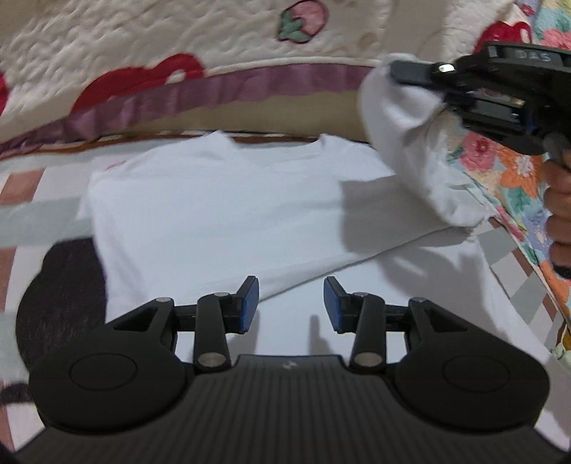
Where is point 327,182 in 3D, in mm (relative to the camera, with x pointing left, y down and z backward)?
(-49, -46, -325)

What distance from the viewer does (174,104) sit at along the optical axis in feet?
1.014

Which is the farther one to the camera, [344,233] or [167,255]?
[344,233]

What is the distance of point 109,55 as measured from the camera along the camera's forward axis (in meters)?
0.220

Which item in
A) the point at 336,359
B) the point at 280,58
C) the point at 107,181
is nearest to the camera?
the point at 336,359

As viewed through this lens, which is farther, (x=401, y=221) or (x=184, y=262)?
(x=401, y=221)

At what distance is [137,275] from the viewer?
0.577 ft

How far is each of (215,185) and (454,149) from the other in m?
0.549

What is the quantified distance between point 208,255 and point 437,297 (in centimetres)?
24.6

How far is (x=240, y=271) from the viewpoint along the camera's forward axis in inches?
8.20

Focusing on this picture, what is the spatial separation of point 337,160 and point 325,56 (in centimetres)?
15.7

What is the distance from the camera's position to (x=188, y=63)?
0.905 feet

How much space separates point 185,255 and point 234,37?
26.7 centimetres

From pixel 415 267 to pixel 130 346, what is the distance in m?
0.295

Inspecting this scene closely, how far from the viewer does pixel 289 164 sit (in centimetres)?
33.5

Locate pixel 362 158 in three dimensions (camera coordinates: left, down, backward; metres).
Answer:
(-0.116, -0.098, -0.400)

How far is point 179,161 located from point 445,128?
529 millimetres

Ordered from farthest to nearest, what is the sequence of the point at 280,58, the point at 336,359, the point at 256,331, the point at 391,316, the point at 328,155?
the point at 328,155 → the point at 280,58 → the point at 256,331 → the point at 391,316 → the point at 336,359

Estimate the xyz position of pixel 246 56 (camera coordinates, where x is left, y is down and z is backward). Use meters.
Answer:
(0.054, -0.213, -0.296)

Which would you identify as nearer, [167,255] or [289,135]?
[167,255]

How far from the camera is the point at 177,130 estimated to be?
34.2 cm

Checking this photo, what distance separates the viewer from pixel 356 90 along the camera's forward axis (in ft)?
1.235

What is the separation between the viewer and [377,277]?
256 mm
